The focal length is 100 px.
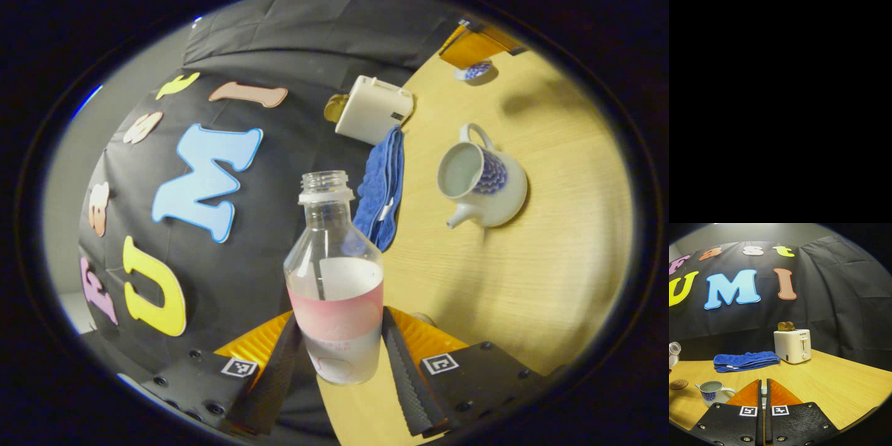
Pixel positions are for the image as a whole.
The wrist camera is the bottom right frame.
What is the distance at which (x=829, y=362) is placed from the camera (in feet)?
1.264

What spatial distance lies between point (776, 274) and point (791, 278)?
0.126 metres

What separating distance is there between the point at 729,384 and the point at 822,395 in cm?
28.0

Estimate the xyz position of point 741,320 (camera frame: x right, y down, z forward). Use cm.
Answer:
(-23.5, -9.9, 56.2)

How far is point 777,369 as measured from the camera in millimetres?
385

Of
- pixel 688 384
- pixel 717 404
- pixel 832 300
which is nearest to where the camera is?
pixel 717 404

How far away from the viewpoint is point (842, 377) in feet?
0.785

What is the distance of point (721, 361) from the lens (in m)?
0.404

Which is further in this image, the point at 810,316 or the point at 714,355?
the point at 810,316

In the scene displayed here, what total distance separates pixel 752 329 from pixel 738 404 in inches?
21.76

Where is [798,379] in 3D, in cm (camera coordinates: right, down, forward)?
(6.3, 16.1, 28.2)

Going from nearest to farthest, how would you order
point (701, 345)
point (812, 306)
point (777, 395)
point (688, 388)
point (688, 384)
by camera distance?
point (777, 395) → point (688, 388) → point (688, 384) → point (701, 345) → point (812, 306)

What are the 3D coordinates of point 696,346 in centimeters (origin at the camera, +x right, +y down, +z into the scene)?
(-52.9, 8.2, 46.0)

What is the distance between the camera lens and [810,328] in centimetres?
73.3

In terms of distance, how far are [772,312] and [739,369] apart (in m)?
0.438

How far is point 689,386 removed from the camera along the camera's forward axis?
7.12 inches

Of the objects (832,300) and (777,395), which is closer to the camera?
(777,395)

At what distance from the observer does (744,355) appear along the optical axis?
54.2cm

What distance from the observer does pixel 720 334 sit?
51.8 centimetres

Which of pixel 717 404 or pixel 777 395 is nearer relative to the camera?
pixel 717 404

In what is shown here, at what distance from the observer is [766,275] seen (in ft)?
2.005

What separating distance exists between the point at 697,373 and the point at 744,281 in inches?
27.01

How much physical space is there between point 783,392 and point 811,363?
350 millimetres
